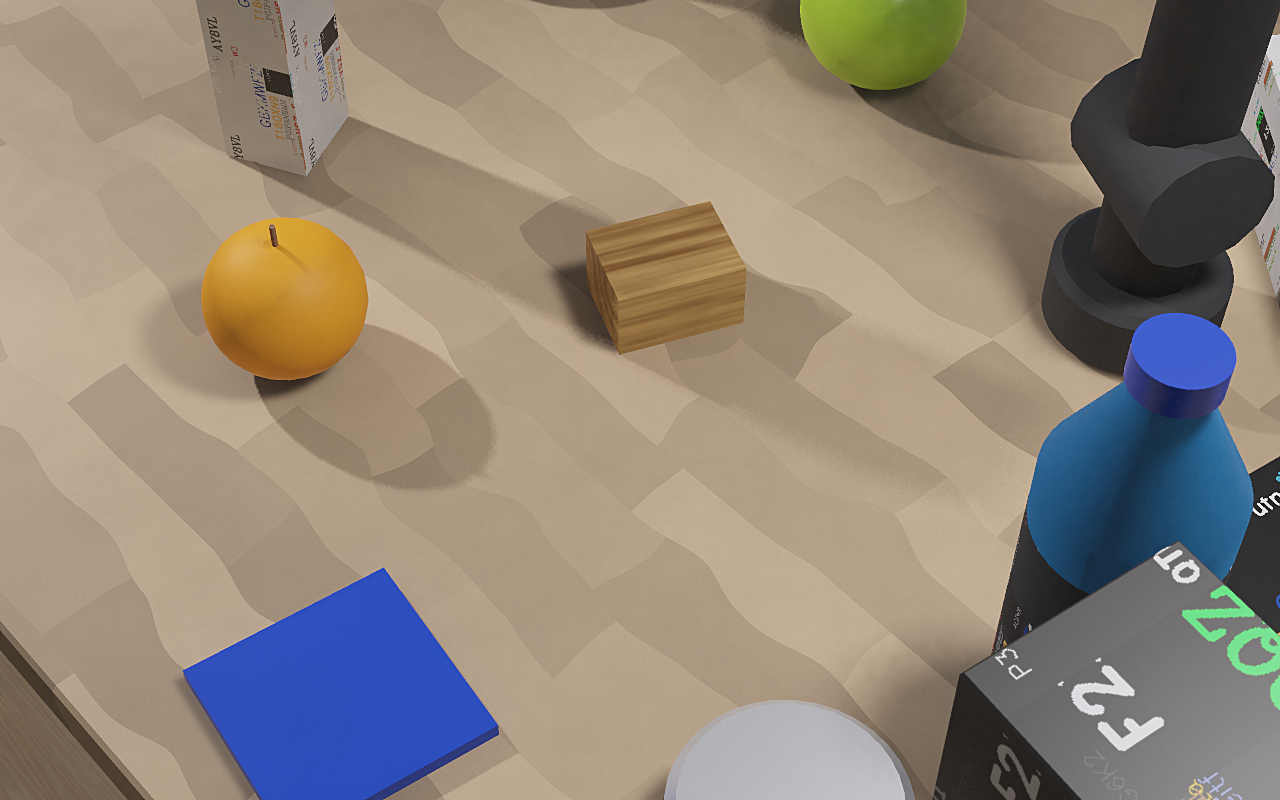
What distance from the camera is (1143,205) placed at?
0.783m

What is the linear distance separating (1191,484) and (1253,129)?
0.354m

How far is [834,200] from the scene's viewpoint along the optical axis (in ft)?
3.041

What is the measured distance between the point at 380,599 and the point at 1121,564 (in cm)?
28.9

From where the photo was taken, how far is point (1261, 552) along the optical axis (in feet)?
2.510

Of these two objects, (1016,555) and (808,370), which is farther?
(808,370)

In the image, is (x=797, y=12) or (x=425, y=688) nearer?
(x=425, y=688)

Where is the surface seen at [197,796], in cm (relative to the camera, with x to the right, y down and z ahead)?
(-15.7, 14.0, 72.7)

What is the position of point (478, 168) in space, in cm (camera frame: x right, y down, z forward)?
(-7.4, -10.6, 94.0)

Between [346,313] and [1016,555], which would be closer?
[1016,555]

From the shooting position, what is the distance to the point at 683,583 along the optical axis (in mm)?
788

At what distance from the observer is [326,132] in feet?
3.096

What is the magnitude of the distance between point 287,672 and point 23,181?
0.308 meters

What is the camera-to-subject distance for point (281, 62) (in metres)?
0.886

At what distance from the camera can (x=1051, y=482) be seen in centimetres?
63.4

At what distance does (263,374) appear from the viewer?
832mm

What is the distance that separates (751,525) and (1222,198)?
221mm

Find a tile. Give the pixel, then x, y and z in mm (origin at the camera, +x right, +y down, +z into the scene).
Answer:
(341, 699), at (-108, 109, 746)
